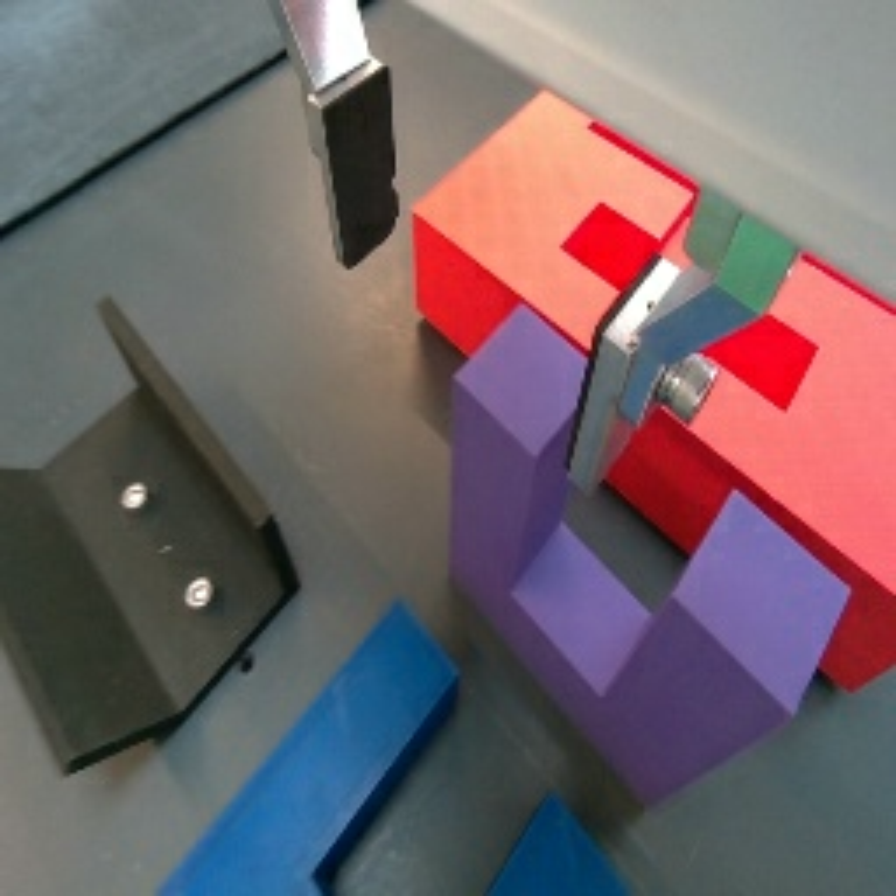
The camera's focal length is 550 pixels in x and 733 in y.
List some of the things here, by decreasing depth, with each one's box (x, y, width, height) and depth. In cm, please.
1. black metal bracket: [0, 298, 298, 476]; 23.0 cm
2. red block: [413, 94, 483, 596]; 20.1 cm
3. blue block: [161, 606, 297, 290]; 16.8 cm
4. purple U-shaped block: [452, 308, 395, 494]; 12.0 cm

